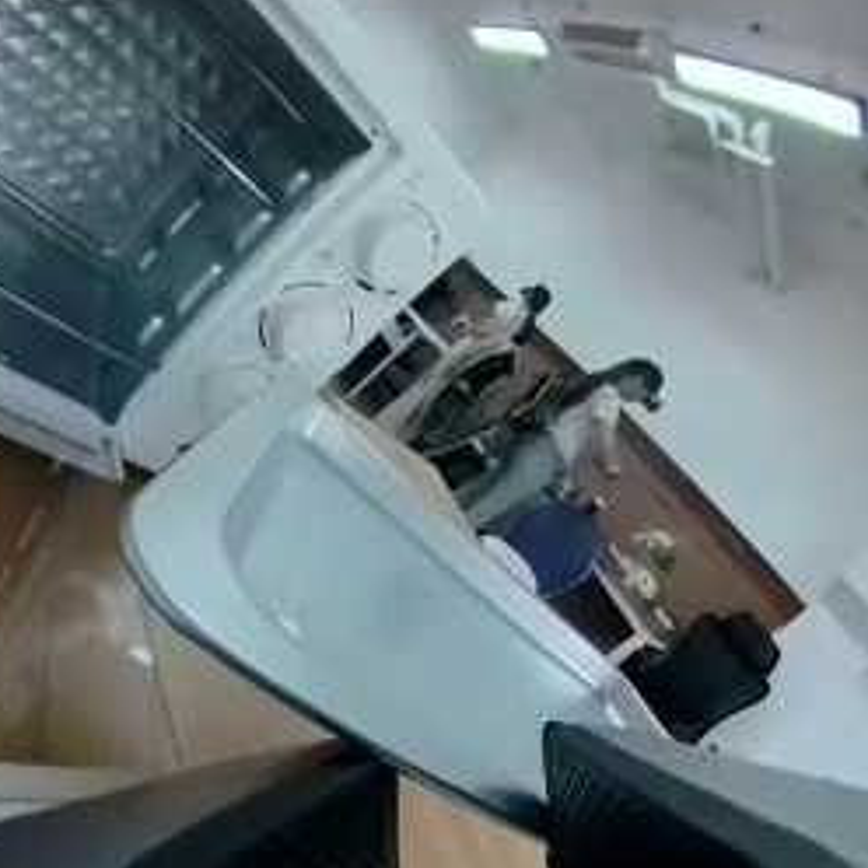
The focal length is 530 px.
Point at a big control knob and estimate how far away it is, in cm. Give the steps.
Position in the image: (397, 243)
Edge pixels: (397, 204), (397, 292)
Size in pixels = 292 − 204 = 88 px
Real size ≈ 4.5 cm
Depth = focal length × real size ÷ size in pixels = 530 × 4.5 ÷ 88 = 27.1 cm
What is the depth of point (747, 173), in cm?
259.5
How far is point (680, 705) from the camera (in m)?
2.305
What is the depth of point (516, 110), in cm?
521.0
